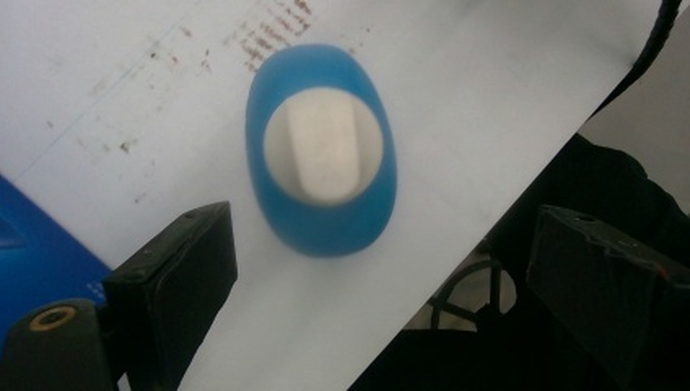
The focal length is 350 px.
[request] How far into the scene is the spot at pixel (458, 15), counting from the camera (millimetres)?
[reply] 300
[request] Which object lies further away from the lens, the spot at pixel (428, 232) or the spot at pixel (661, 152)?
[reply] spot at pixel (661, 152)
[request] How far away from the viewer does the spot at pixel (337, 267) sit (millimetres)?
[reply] 286
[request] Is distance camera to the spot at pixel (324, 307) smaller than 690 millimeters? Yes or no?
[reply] yes
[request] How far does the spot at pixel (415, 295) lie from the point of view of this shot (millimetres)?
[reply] 291
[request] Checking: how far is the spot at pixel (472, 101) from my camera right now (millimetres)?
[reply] 299
